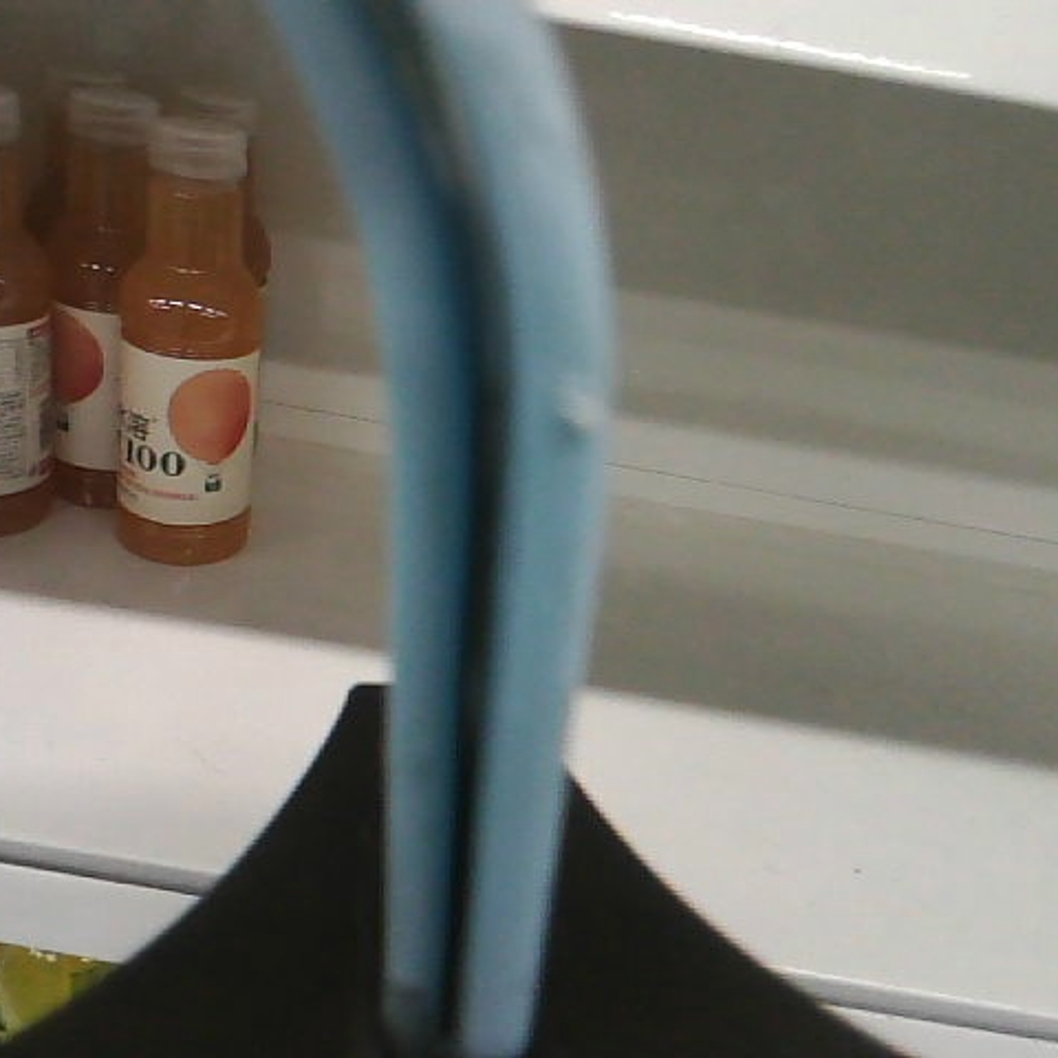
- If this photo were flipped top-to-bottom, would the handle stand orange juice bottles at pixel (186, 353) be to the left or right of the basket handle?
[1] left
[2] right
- 1
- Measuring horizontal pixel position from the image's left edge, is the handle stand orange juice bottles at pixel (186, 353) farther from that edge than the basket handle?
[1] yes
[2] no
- 2
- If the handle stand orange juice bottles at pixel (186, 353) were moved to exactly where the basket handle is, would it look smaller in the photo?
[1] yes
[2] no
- 2
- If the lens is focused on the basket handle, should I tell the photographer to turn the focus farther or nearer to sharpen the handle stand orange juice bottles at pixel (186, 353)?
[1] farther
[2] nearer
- 1
